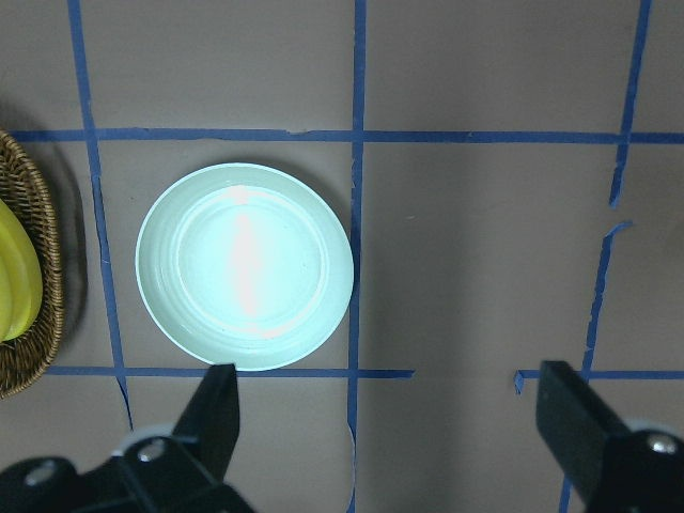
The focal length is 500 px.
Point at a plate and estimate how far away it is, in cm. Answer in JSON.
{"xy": [246, 267], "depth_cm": 47.2}
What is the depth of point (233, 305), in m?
0.482
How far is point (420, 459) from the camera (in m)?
0.541
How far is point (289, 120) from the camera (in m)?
0.440
